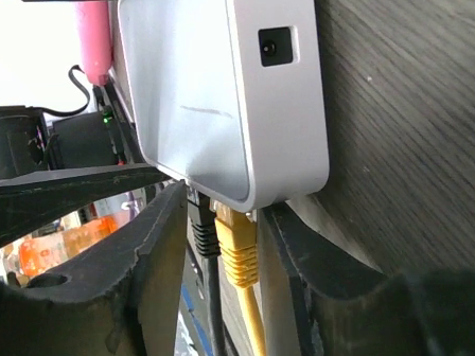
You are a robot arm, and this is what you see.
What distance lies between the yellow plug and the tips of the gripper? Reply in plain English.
roughly 15 millimetres

